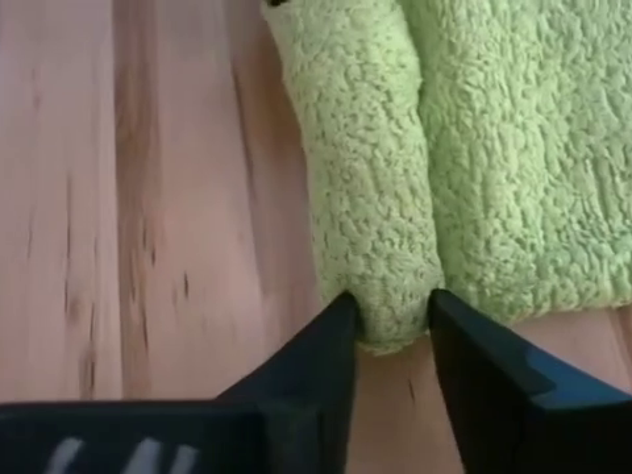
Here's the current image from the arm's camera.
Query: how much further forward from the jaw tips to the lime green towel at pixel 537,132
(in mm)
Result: I'd say 25 mm.
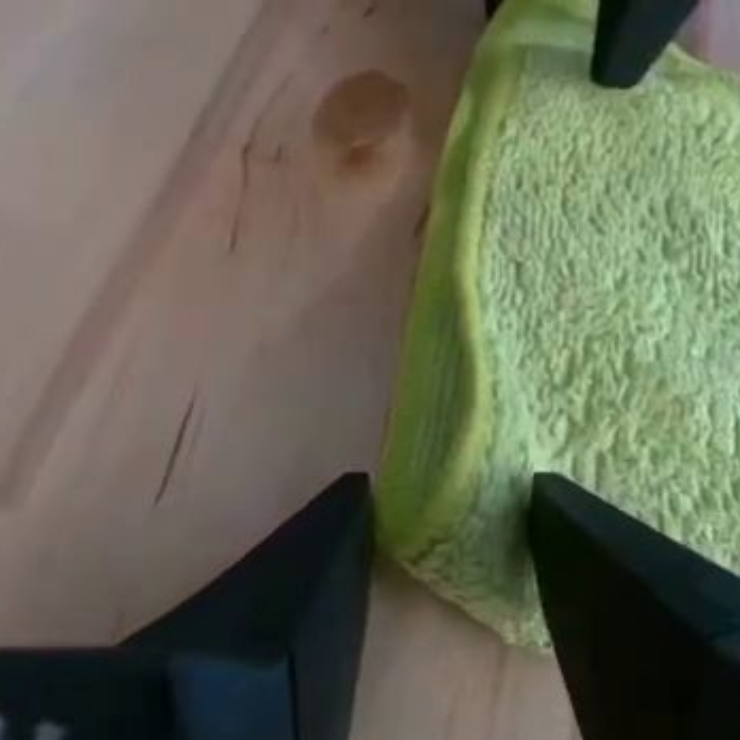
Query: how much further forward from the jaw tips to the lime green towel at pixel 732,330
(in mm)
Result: I'd say 37 mm.
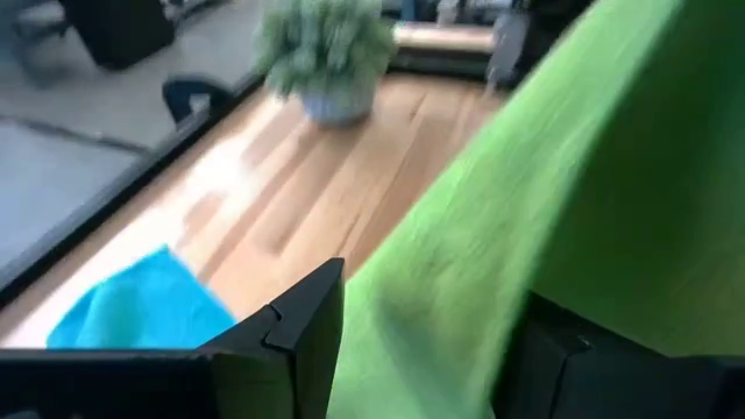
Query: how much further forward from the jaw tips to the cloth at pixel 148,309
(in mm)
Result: I'd say 143 mm.
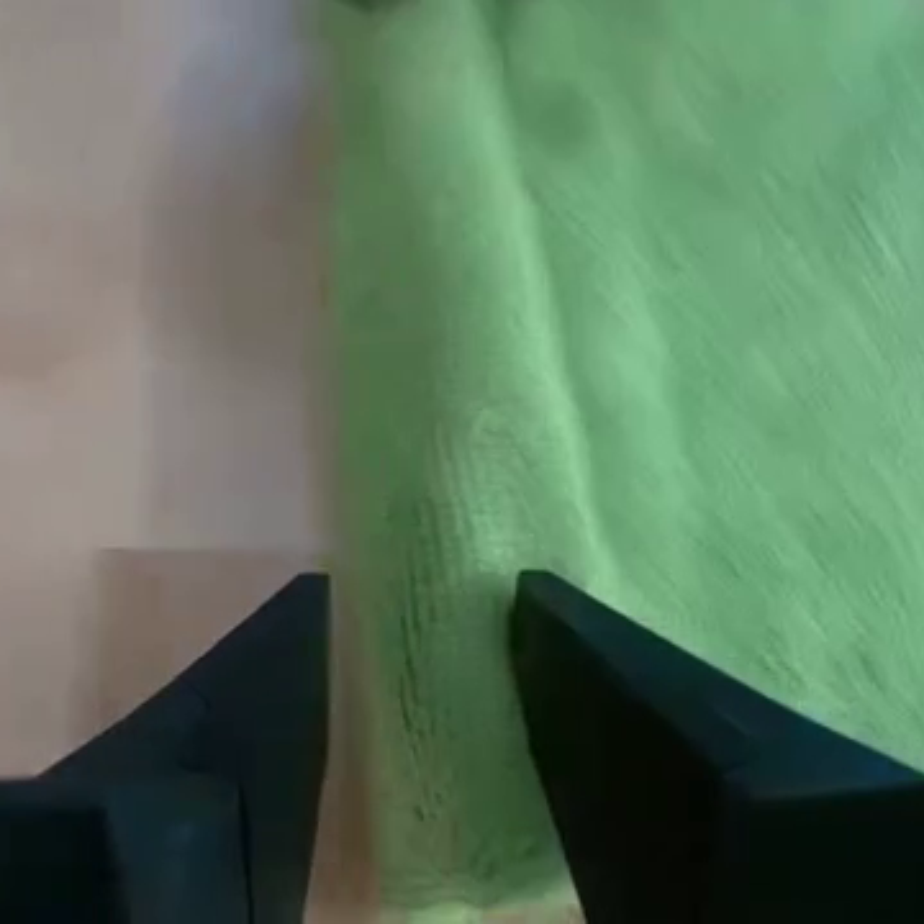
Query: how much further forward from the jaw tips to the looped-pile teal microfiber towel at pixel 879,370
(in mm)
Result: I'd say 58 mm.
